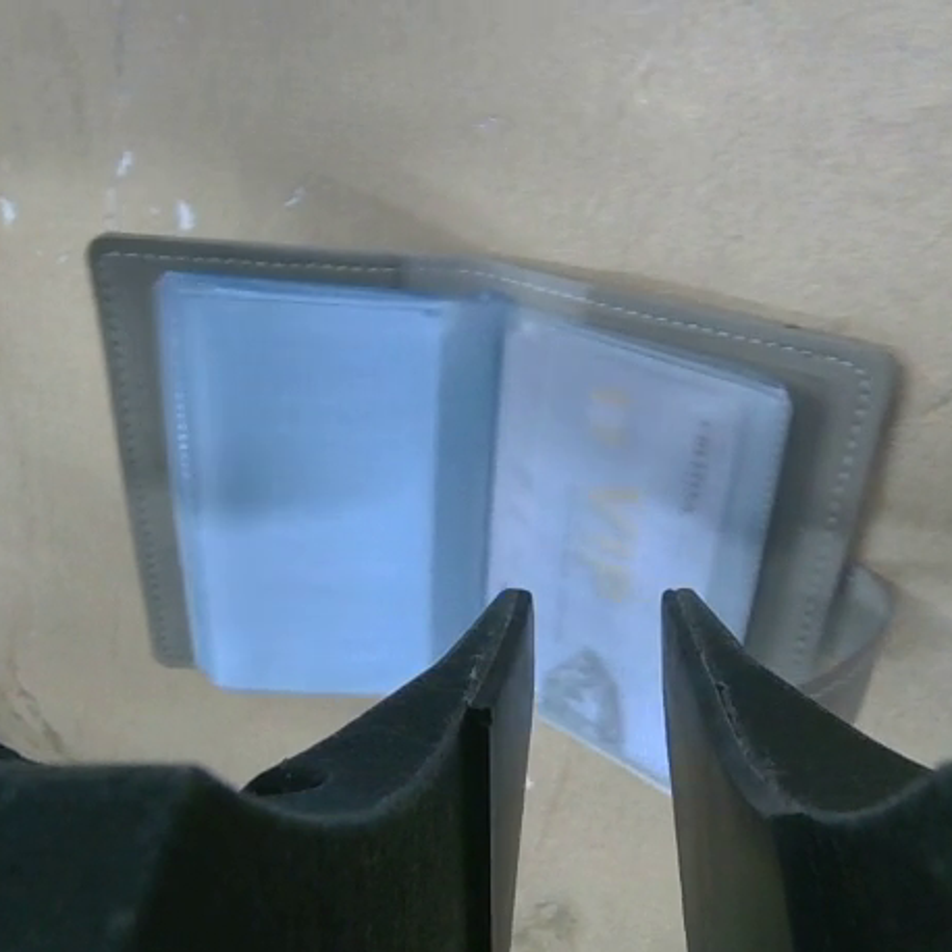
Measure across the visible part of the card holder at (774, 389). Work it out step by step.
Physical size ≈ 15.0 cm
Edges: (122, 459), (861, 493)
Size in the image = √((861 - 122)² + (493 - 459)²) = 740 px
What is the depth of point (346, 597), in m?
0.20
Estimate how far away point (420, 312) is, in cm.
17.5
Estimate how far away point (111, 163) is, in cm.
22.2
